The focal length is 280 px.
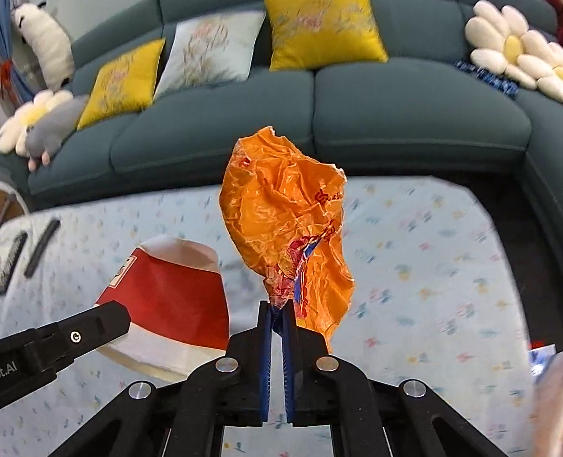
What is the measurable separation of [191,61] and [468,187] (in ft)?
3.861

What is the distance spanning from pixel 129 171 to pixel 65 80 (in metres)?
1.277

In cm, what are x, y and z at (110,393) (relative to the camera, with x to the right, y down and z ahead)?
(-19.8, 18.8, 23.7)

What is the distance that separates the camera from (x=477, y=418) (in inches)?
6.49

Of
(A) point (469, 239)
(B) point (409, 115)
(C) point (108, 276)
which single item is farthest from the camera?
(B) point (409, 115)

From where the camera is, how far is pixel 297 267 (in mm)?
118

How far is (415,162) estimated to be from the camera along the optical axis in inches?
28.44

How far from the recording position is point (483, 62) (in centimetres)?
76.7

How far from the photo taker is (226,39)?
87.4 cm

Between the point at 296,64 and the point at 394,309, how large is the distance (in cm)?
95.7

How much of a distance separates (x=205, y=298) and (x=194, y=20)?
1.313m

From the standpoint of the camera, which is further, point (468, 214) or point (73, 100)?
point (73, 100)

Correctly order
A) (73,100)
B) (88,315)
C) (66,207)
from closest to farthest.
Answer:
(88,315)
(66,207)
(73,100)

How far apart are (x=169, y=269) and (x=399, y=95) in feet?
2.532

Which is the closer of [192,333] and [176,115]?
[192,333]

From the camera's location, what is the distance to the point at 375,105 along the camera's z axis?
0.676 metres

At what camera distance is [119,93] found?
0.969 meters

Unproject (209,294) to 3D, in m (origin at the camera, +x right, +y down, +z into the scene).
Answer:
(-0.041, 0.038, 0.155)

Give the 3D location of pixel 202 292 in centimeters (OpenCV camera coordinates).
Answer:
(-4.5, 3.6, 15.4)

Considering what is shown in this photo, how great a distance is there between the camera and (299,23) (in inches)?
33.09

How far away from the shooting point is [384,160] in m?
0.730

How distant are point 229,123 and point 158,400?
0.789m

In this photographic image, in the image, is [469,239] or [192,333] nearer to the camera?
[192,333]
